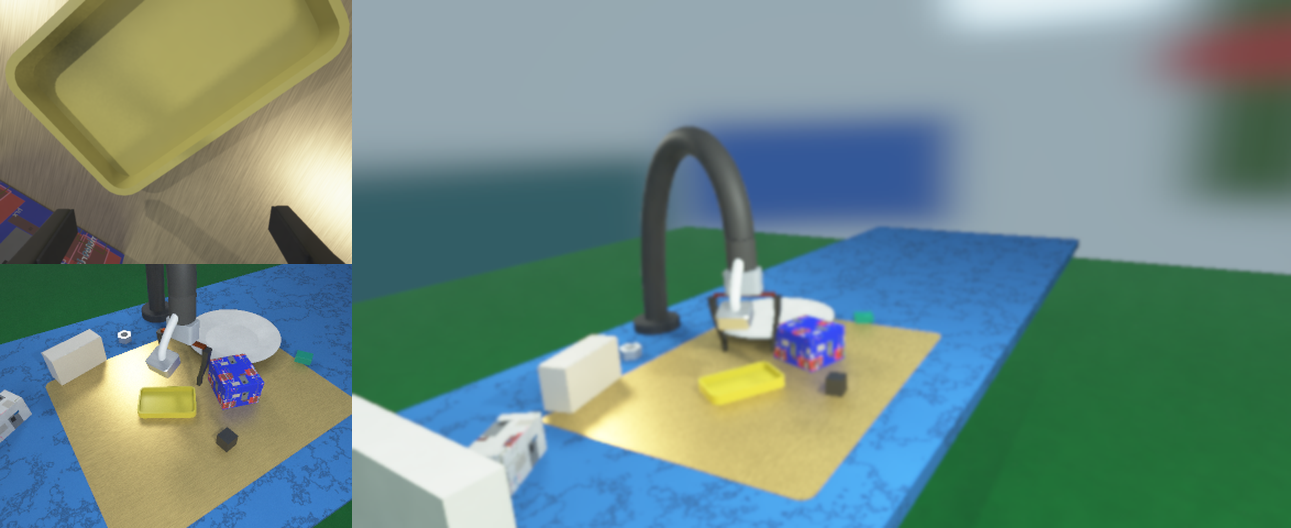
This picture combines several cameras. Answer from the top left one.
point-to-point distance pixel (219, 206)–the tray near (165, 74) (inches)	3
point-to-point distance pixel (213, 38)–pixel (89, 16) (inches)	2
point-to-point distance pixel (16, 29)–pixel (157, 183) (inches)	4
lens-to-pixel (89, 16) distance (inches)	3
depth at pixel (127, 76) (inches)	4
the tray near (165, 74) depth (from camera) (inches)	4
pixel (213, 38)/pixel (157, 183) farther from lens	pixel (157, 183)
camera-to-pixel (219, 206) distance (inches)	5
